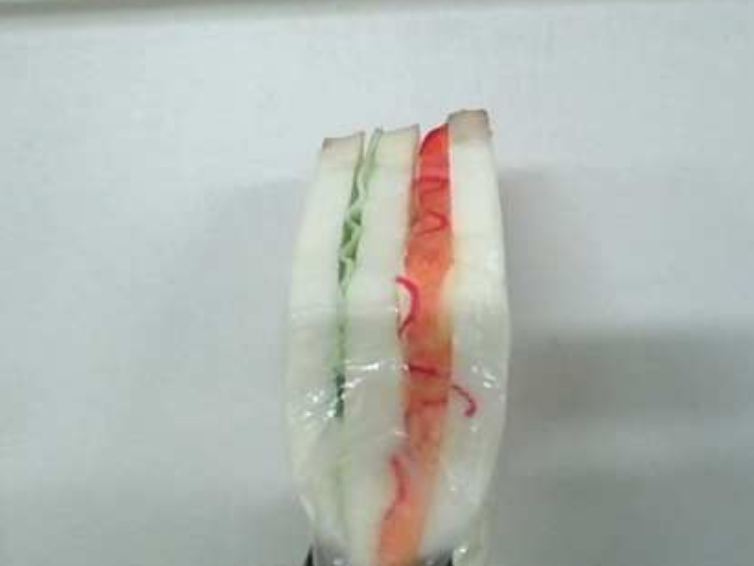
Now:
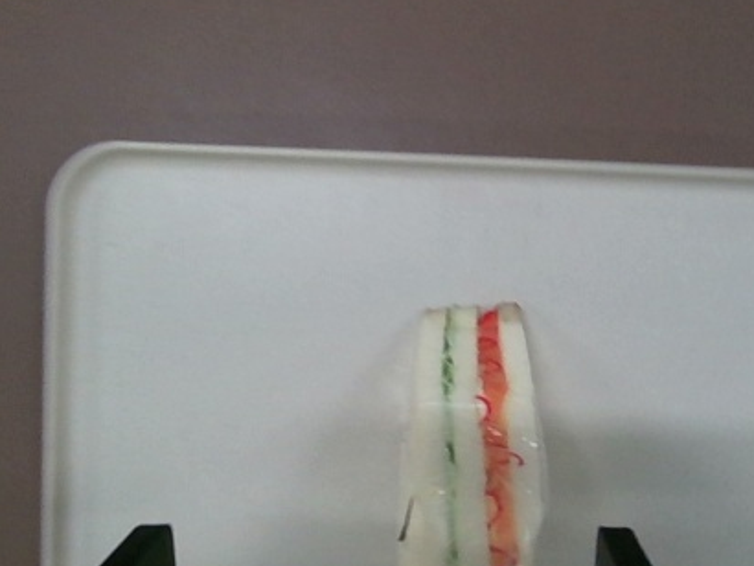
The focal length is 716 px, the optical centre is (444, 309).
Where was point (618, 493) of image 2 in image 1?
[684, 427]
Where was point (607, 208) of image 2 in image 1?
[647, 32]
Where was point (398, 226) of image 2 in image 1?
[353, 85]
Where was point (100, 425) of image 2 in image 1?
out of view
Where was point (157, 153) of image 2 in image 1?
[3, 9]
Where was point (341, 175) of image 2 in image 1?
[265, 18]
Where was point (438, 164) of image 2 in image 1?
out of view
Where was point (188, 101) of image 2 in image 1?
out of view
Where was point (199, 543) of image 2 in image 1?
[135, 533]
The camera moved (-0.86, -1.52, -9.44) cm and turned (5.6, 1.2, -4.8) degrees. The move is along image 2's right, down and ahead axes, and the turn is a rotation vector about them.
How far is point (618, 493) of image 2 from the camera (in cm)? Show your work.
In image 1: (684, 427)
Lens distortion: small
With the camera's turn undone = (684, 427) rotated by (-5.6, -1.2, 4.8) degrees = (659, 519)
Disparity in x = 659 - 618 = 41 px
Pixels from centre = 659 - 444 = 215 px
Depth = (focal length × move right - pixels from centre × move ahead) / disparity = (716 × (-0.86) - 215 × (-9.44)) / 41 = (-615.76 - (-2029.6)) / 41 = 1413.84 / 41 = 34.5 cm
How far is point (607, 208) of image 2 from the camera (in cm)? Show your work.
In image 1: (647, 32)
Lens distortion: small
With the camera's turn undone = (647, 32) rotated by (-5.6, -1.2, 4.8) degrees = (644, 127)
Disparity in y = 127 - 208 = -81 px
Pixels from centre = 127 - 309 = -182 px
Depth = (focal length × move down - pixels from centre × move ahead) / disparity = (716 × (-1.52) - (-182) × (-9.44)) / (-81) = (-1088.32 - 1718.08) / (-81) = -2806.4 / (-81) = 34.6 cm
